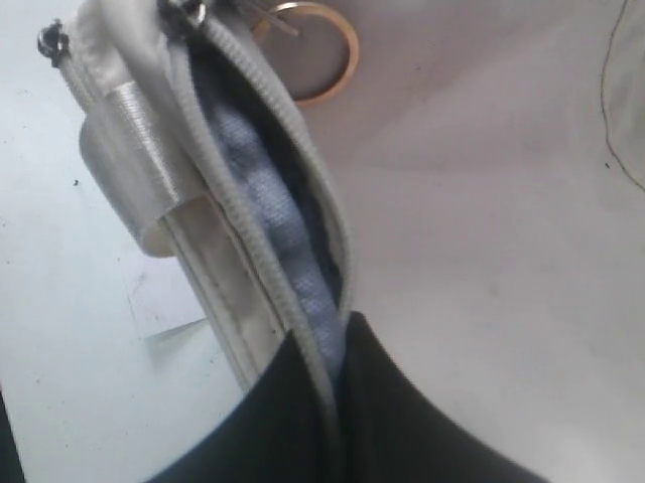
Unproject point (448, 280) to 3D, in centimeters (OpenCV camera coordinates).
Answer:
(7.1, 3.3, 27.6)

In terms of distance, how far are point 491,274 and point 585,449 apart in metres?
0.104

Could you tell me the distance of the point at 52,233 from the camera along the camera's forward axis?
0.296 meters

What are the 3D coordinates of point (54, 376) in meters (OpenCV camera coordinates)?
(-0.152, 0.090, 0.287)

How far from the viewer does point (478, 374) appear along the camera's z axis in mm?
273

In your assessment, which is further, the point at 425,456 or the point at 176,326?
the point at 176,326

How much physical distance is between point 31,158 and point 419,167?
0.230m

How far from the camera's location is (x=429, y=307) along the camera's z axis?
276 millimetres

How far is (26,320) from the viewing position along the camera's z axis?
0.292m

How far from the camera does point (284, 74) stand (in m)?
0.266

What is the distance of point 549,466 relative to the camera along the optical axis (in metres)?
0.267

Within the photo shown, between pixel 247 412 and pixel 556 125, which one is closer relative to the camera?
pixel 247 412

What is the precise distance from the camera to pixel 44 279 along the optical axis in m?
0.293

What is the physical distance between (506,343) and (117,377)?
0.717ft

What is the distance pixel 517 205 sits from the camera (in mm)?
276

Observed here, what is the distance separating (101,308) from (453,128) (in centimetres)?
22.5
